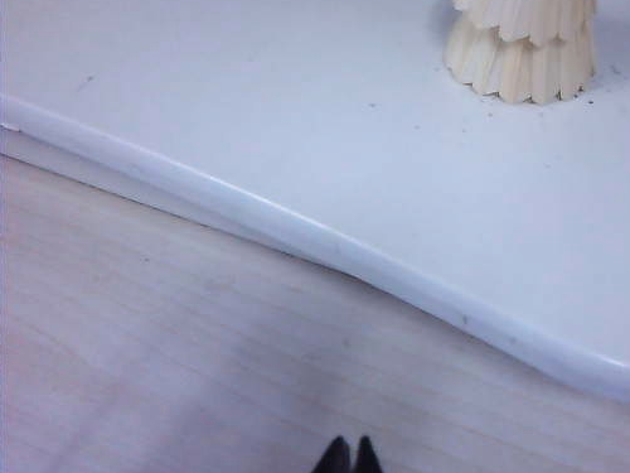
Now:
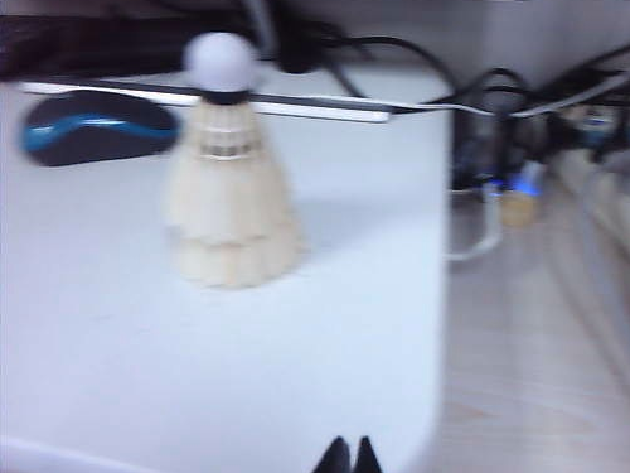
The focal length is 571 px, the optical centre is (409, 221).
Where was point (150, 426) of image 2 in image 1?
[431, 231]
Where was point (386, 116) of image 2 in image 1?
out of view
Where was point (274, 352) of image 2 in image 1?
[564, 182]
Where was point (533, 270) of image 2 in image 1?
out of view
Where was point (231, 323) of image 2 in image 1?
[510, 139]
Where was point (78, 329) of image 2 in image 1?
[345, 111]
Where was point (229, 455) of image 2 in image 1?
[524, 285]
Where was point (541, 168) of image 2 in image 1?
out of view
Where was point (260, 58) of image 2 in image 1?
out of view
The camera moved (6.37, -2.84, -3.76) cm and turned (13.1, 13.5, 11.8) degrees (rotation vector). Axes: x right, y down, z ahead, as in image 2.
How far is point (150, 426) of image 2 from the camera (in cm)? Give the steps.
Match in image 1: (431, 231)
Lens distortion: small
Without the rotation = (431, 231) rotated by (-13.1, -13.5, -11.8) degrees = (310, 375)
Parallax in x = 310 − 150 = 160 px
Pixels from centre = 310 − 409 = -99 px
Depth = (focal length × move right − pixels from centre × move ahead) ÷ parallax = (571 × 6.37 − (-99) × (-3.76)) ÷ 160 = (3637.27 − 372.24) ÷ 160 = 3265.03 ÷ 160 = 20.4 cm
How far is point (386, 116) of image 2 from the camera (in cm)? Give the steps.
Match in image 1: out of view, so can't triangulate
Depth ≈ 44.9 cm
